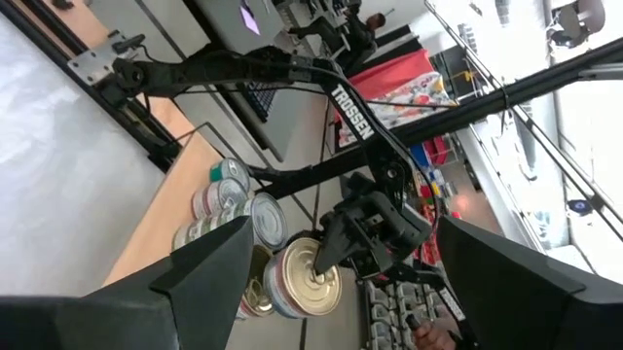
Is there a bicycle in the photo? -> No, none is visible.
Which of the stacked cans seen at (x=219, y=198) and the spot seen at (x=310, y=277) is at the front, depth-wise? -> The spot seen at (x=310, y=277).
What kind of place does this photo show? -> It shows an indoor workspace or lab with robot equipment.
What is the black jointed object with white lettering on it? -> It is a robot arm.
